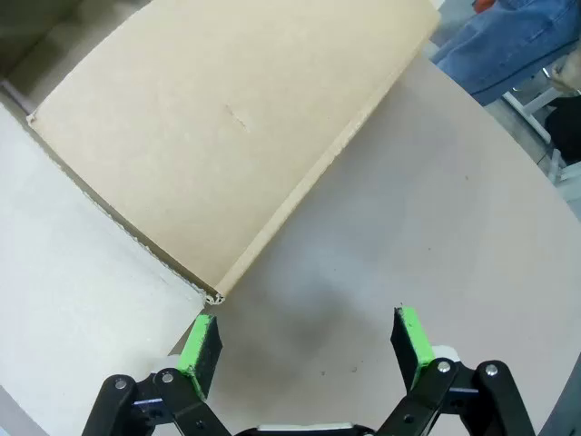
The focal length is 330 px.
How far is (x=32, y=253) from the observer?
0.136 metres

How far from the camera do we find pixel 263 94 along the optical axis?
5.70 inches

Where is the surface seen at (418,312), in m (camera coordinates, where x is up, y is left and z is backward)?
(-0.075, -0.109, -0.261)

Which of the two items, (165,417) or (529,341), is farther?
(529,341)

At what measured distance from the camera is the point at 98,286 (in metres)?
0.139

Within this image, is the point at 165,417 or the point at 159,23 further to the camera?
the point at 159,23

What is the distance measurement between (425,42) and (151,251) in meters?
0.205

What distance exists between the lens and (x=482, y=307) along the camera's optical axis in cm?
27.0

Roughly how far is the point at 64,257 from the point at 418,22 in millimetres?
250

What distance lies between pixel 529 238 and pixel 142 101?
0.368 metres

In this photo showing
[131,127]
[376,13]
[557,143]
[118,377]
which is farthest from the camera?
[557,143]

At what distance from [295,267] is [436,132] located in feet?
0.618

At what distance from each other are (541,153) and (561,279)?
1.564 meters

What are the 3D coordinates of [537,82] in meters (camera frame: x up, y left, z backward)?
(0.849, -1.464, -1.429)

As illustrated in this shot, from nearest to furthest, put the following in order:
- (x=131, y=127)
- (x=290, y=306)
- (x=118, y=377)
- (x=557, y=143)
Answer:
(x=118, y=377)
(x=131, y=127)
(x=290, y=306)
(x=557, y=143)

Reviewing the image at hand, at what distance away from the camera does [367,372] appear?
24.8 centimetres

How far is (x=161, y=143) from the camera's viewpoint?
130 mm

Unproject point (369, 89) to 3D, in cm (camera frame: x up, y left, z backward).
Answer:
(7.3, -4.2, -16.3)

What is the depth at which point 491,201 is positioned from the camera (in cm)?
28.8

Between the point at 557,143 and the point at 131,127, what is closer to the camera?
the point at 131,127

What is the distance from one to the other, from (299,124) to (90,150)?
96 mm

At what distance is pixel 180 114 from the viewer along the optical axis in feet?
0.434

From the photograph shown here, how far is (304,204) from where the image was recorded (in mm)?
262
